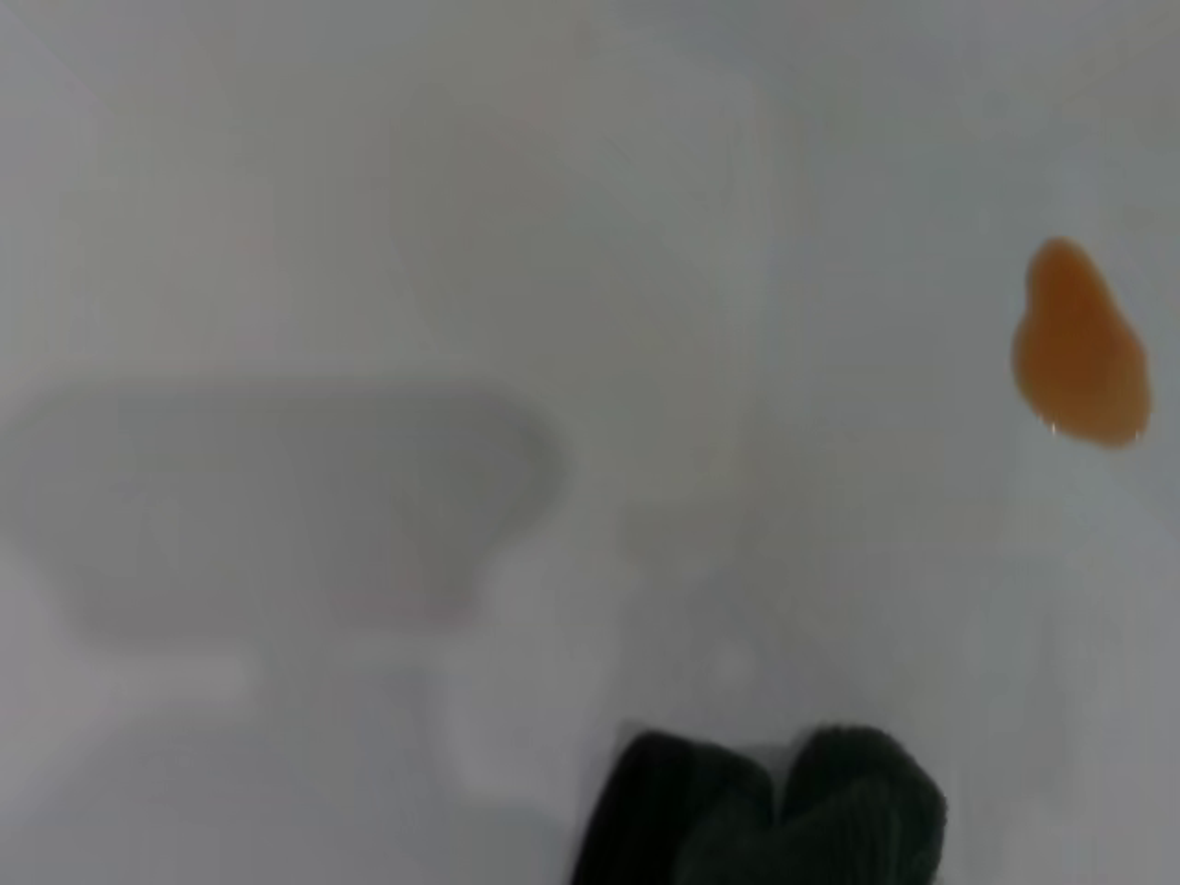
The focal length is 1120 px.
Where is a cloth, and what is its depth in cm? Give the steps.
Pixel: (766, 812)
Endpoints: (596, 804), (946, 804)
Size in the image = 946 − 596 = 350 px
Real size ≈ 7.0 cm
Distance from the camera = focal length × real size ÷ size in the image = 1120 × 7.0 ÷ 350 = 22.4 cm
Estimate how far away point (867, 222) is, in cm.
25.5
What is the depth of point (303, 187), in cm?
23.8
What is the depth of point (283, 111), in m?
0.242
